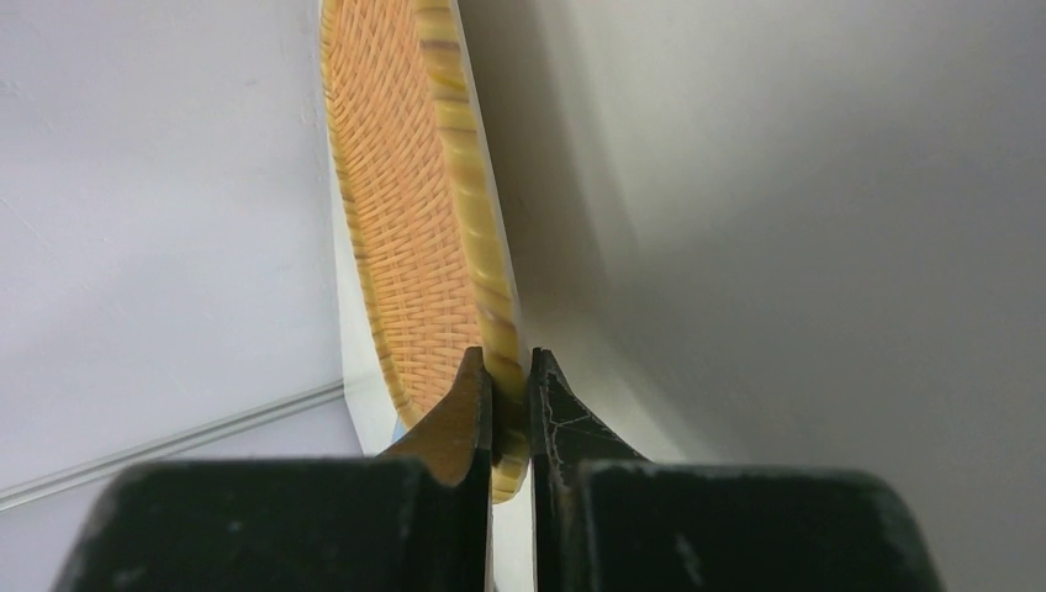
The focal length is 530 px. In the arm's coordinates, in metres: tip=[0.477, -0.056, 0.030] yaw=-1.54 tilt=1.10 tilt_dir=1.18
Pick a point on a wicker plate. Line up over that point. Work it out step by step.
Wicker plate: at (408, 144)
Going straight down, the gripper lands at: (579, 336)
Offset right in the image ~ -0.081 m
Offset up in the image ~ 0.042 m
Image right, in the arm's axes = (cos(yaw), sin(yaw)) = (cos(-1.54), sin(-1.54)) = (0.031, -1.000)
Image up, in the arm's axes = (-sin(yaw), cos(yaw)) = (1.000, 0.031)
Move = offset right * image right + offset up * image up = -0.081 * (0.031, -1.000) + 0.042 * (1.000, 0.031) = (0.039, 0.082) m
Goal = tip + move = (0.477, -0.056) + (0.039, 0.082) = (0.516, 0.026) m
Length of the move = sqrt(0.039**2 + 0.082**2) = 0.091 m
Already lined up (within 0.02 m)? 0.091 >= 0.02, so no
